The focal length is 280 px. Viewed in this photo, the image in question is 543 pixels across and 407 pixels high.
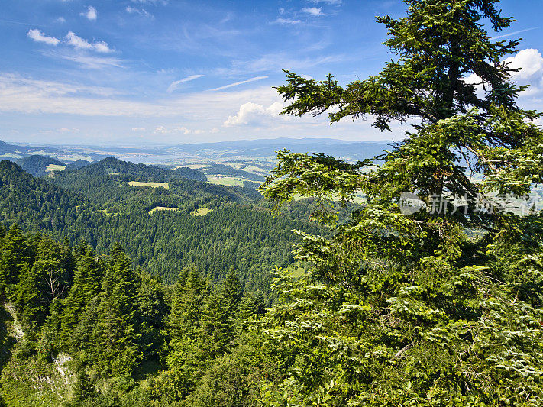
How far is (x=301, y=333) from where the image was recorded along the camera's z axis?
7.52m

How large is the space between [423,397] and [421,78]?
27.5 ft

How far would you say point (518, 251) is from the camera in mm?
7261

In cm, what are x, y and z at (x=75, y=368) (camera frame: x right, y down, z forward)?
(-2869, 2413, 4035)

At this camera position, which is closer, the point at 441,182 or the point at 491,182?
the point at 491,182

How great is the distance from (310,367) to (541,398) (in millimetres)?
5098

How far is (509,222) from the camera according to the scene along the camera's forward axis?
7500 millimetres

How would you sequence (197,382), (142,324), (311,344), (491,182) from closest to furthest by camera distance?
1. (491,182)
2. (311,344)
3. (197,382)
4. (142,324)

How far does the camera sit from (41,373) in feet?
139

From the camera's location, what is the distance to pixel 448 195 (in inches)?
328

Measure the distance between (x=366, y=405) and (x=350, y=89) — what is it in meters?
8.30

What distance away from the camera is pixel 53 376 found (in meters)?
42.4

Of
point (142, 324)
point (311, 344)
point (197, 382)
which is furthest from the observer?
point (142, 324)

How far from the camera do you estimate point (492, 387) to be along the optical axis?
5.90 m

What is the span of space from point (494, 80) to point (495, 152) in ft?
10.6

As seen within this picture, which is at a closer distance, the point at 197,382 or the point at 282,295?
the point at 282,295

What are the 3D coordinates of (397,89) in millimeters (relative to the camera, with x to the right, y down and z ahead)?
(3624, -3274, 8236)

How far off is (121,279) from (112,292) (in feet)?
33.4

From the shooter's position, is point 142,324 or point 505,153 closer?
point 505,153

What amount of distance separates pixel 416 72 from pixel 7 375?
2495 inches

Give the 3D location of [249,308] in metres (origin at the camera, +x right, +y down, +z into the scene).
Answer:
(-3.82, 17.90, 48.05)

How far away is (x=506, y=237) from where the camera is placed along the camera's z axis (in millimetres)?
7493

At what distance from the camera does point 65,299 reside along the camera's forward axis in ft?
148
